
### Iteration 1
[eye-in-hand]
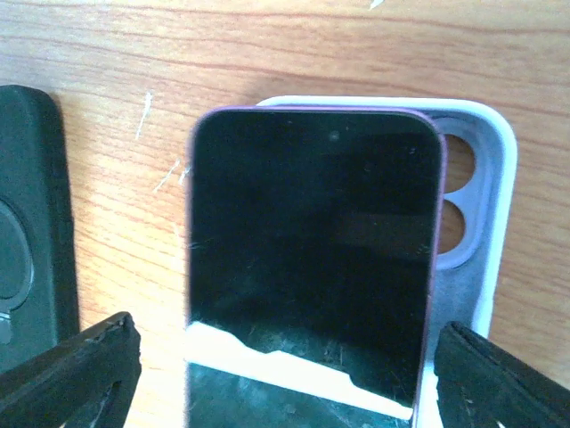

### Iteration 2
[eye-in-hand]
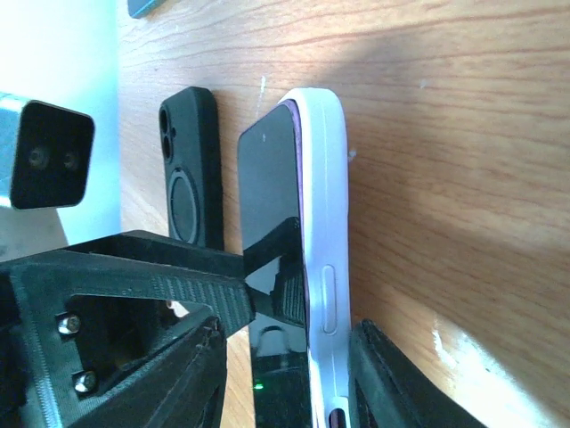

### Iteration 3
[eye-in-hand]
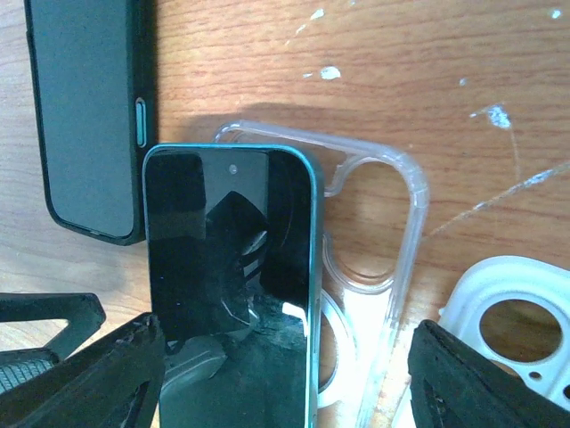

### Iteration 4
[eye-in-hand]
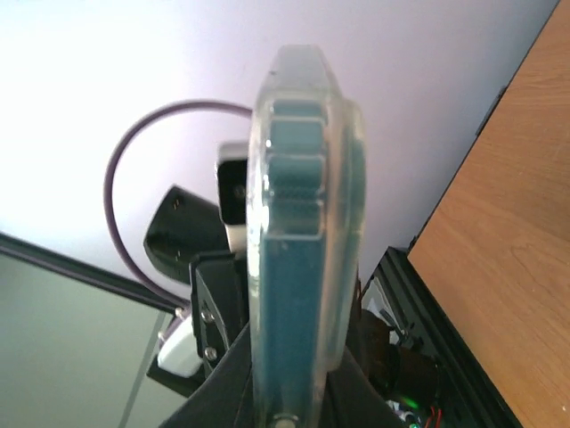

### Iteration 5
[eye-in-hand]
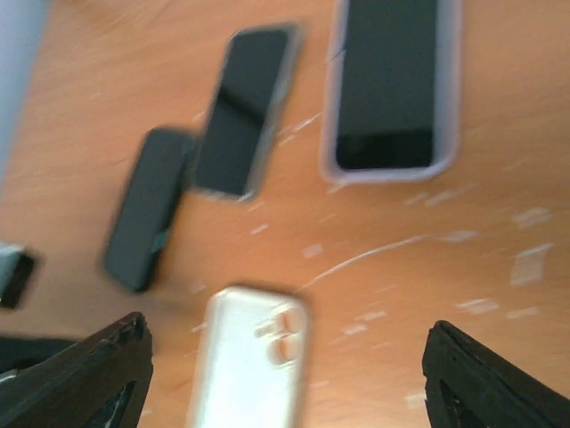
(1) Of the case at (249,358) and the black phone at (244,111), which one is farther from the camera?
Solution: black phone
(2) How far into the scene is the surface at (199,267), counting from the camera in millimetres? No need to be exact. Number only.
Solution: 284
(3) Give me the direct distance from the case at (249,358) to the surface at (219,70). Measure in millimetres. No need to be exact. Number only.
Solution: 248
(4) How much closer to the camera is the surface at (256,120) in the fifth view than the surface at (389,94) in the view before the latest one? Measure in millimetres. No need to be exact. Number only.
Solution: 324
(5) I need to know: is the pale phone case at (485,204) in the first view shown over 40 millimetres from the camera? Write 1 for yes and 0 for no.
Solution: 1
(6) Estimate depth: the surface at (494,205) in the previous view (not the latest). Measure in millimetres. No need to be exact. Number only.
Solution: 444
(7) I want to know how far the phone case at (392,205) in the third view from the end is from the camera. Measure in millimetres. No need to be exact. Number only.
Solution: 104
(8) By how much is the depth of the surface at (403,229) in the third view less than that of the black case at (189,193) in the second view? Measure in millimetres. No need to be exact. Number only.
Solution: 118
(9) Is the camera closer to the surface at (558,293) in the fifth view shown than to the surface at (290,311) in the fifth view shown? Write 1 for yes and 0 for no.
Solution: 1
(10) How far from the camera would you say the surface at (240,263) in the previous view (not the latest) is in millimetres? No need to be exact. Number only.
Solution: 179
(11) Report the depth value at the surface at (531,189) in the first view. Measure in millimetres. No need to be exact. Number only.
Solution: 91
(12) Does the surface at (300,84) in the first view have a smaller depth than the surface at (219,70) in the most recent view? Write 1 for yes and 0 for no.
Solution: 1
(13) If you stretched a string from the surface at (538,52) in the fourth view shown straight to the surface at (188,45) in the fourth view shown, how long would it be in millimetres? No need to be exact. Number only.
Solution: 519
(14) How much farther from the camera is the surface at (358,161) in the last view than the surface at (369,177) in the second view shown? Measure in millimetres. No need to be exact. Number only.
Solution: 102
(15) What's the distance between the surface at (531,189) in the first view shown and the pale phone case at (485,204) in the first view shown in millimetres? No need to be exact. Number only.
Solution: 11
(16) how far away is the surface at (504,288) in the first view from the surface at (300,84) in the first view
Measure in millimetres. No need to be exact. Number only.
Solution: 85
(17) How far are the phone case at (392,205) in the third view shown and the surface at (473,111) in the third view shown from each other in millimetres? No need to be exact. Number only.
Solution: 33
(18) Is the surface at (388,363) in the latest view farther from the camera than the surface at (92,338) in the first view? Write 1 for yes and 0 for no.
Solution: 1
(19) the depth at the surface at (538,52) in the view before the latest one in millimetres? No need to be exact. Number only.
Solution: 478
